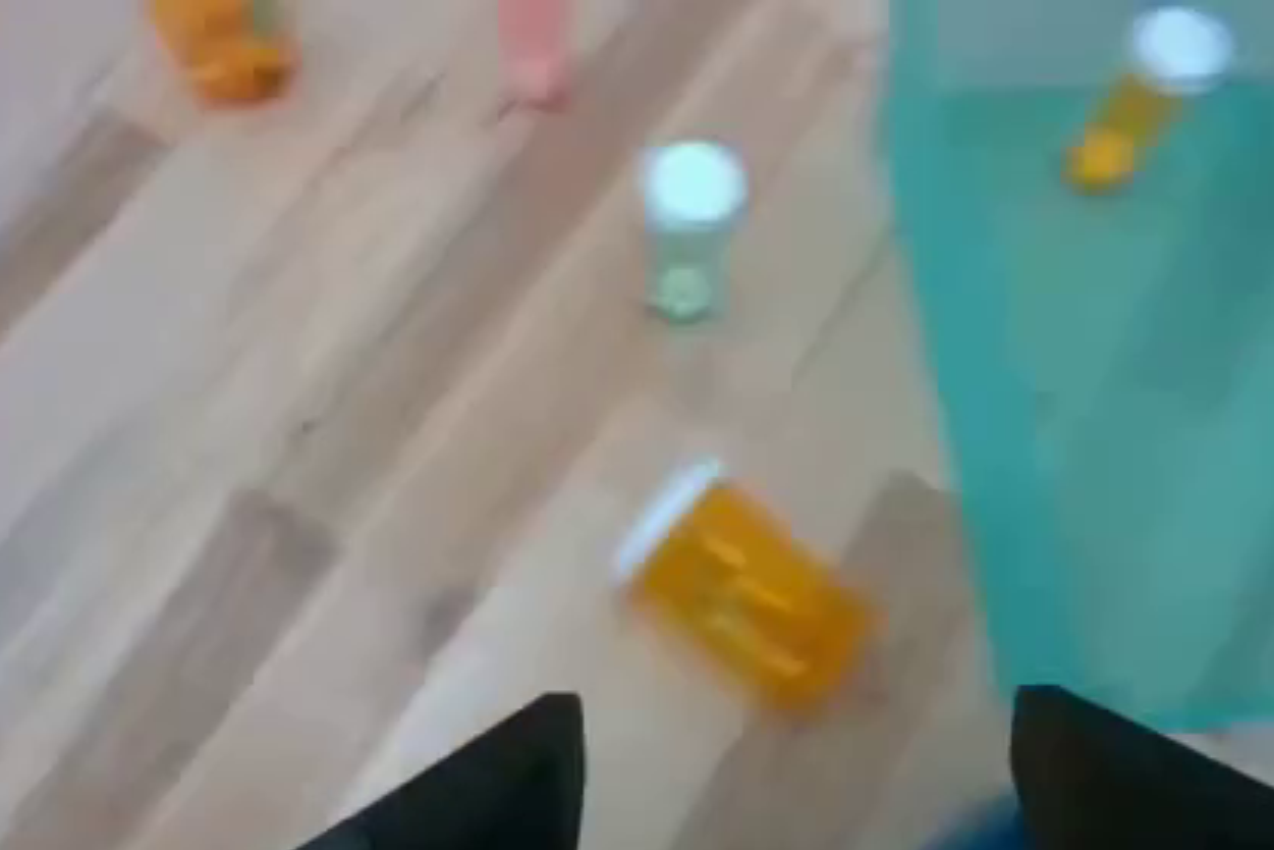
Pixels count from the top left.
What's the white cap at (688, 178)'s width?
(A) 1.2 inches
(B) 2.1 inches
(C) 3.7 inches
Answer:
A
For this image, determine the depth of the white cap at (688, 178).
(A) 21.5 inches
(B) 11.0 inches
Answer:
B
